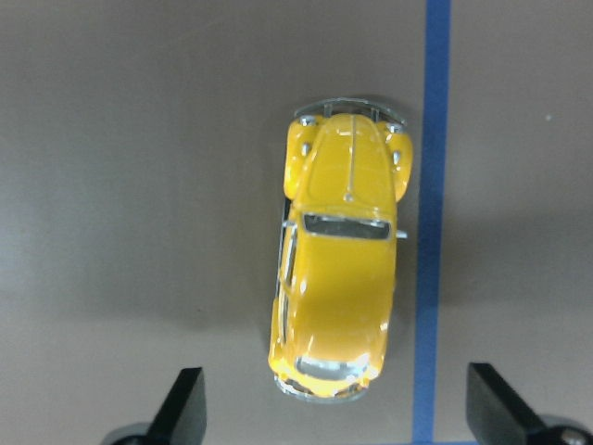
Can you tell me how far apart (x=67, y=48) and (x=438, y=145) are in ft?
0.512

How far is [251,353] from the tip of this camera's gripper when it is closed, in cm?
4.8

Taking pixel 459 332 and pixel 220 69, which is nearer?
pixel 220 69

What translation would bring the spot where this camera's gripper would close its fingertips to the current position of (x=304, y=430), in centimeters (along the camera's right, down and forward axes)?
(-1.0, 3.9, 4.1)

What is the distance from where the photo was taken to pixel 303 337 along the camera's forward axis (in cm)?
14.4

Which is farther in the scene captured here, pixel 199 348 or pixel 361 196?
pixel 199 348

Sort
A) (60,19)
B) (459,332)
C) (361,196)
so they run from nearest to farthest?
1. (361,196)
2. (60,19)
3. (459,332)

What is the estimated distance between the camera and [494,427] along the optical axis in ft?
0.408

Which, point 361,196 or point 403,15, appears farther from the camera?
point 403,15

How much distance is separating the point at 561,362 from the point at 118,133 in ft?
0.727

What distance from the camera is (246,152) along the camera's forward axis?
7.07 inches

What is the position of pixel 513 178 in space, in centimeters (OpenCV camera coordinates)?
(9.2, -2.0, 18.4)

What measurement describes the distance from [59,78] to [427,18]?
0.150 m

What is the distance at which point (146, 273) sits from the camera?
7.36 inches

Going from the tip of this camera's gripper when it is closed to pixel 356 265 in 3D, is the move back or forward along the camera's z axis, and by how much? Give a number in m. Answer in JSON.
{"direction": "back", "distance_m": 0.018}

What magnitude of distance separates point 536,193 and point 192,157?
14.8 centimetres

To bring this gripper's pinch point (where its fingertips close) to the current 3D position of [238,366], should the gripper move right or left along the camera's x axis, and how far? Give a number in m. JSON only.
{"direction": "left", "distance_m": 0.040}

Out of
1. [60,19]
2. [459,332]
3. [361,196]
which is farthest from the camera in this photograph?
[459,332]

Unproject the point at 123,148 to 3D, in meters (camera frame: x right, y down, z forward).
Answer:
(-0.073, -0.031, 0.178)

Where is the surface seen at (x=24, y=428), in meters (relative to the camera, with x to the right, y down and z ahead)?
(-0.127, 0.094, 0.197)

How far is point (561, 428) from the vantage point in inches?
4.15

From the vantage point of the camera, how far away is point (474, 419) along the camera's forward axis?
13.9cm

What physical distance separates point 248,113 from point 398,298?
0.339ft

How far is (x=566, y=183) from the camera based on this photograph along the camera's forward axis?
0.185 meters

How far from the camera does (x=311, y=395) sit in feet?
0.527

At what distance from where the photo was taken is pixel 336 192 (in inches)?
5.75

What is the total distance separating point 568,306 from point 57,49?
24.4cm
